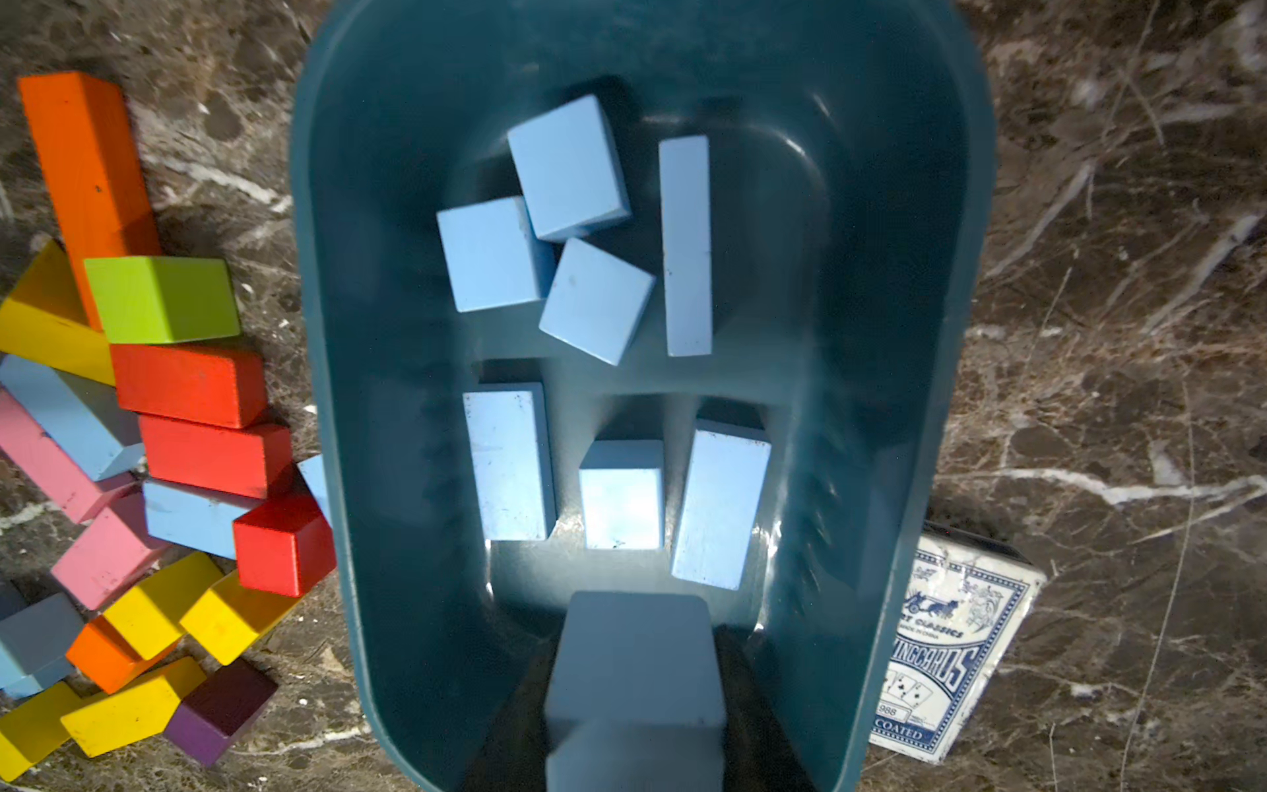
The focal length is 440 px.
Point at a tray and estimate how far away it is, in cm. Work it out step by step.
Pixel: (328, 274)
Opposite edges: (315, 396), (951, 396)
Size in pixels = 951 - 315 = 636 px
Physical size ≈ 16.7 cm
Distance = focal length × physical size / size in pixels = 440 × 16.7 / 636 = 11.6 cm
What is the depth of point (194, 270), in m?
0.178
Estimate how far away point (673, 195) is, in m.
0.135
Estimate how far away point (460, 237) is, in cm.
14.4
